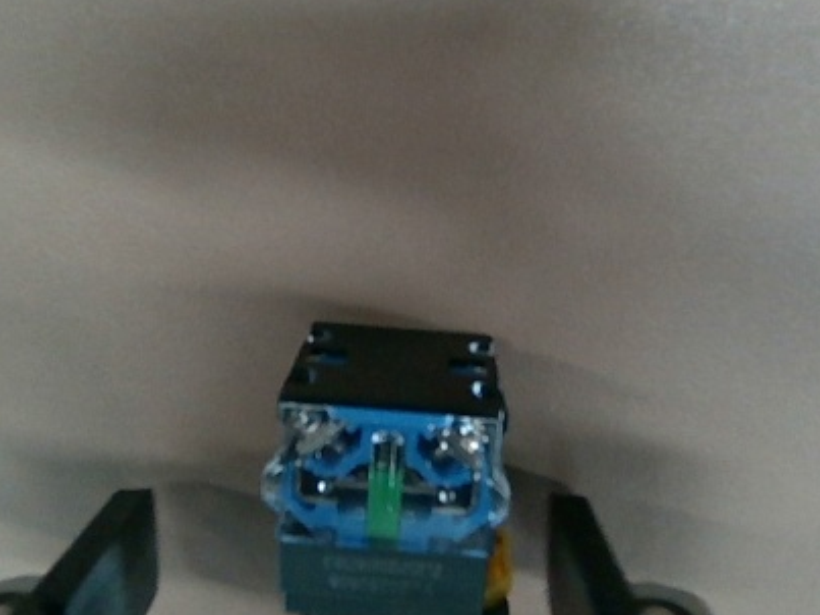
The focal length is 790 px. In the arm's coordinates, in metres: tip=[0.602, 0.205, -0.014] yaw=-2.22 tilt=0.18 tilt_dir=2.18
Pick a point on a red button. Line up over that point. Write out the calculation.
Red button: pixel (387, 508)
Going straight down, the gripper lands at: (358, 522)
Gap right in the picture ~ 0.009 m
Gap up in the picture ~ 0.031 m
Picture right, in the arm's axes = (cos(yaw), sin(yaw)) = (cos(-2.22), sin(-2.22)) = (-0.605, -0.797)
Picture up, in the arm's axes = (-sin(yaw), cos(yaw)) = (0.797, -0.605)
Move = gap right * picture right + gap up * picture up = 0.009 * (-0.605, -0.797) + 0.031 * (0.797, -0.605) = (0.019, -0.026) m
Target = tip + move = (0.602, 0.205) + (0.019, -0.026) = (0.621, 0.179) m
Distance to move = sqrt(0.019**2 + (-0.026)**2) = 0.032 m
Lined up to begin with (within 0.02 m)? 0.032 >= 0.02, so no
